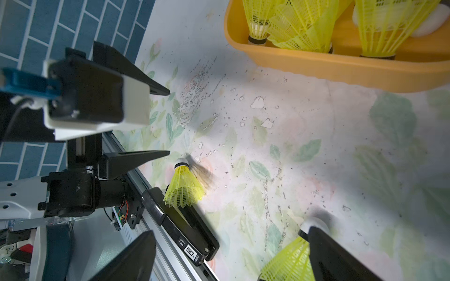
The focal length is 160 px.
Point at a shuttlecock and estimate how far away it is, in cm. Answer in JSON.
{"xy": [185, 192], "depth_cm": 26.7}
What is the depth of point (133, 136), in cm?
45.2
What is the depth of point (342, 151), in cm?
17.4
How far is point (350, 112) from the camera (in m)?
0.17
